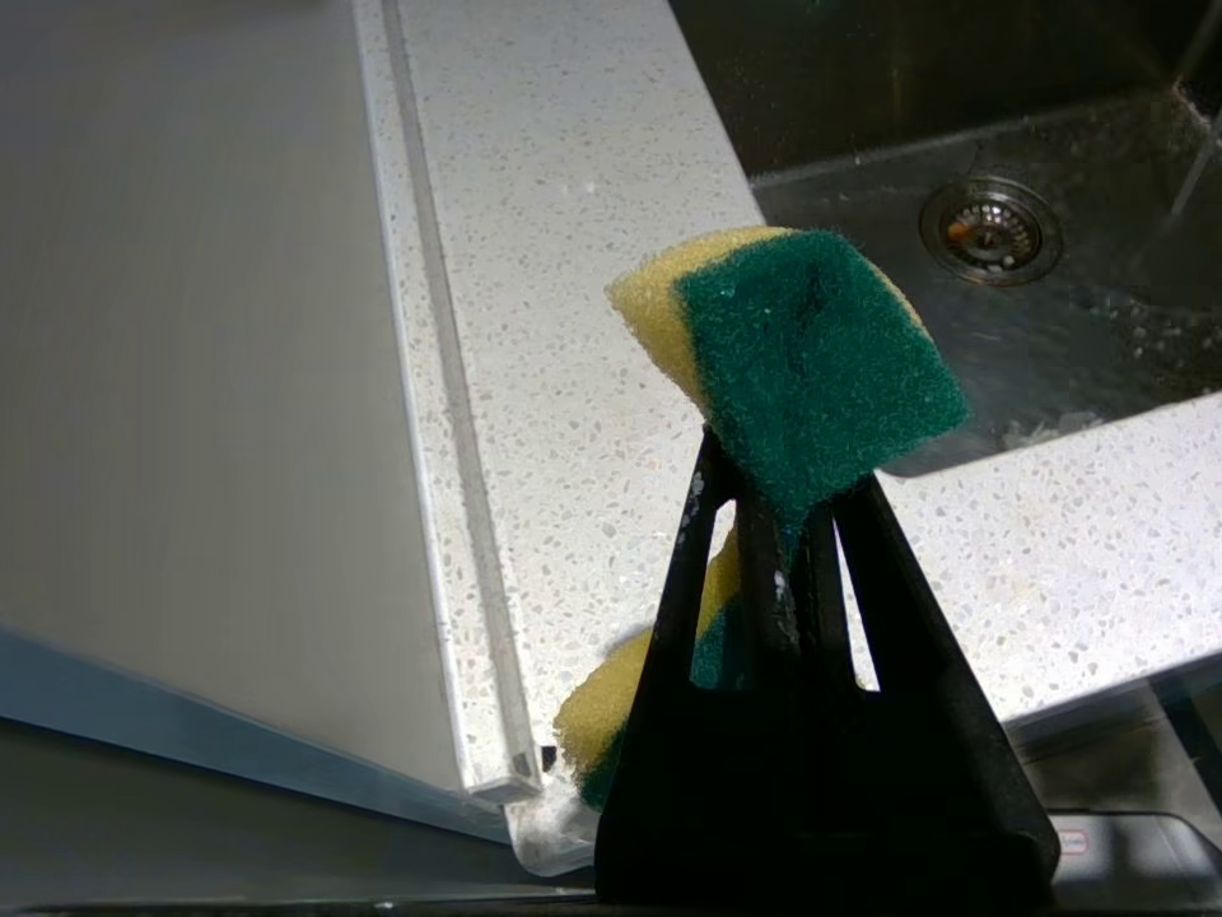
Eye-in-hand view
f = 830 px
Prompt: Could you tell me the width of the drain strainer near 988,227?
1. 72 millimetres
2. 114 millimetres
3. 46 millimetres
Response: 2.

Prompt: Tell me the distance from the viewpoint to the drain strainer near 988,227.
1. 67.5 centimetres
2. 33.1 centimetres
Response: 1.

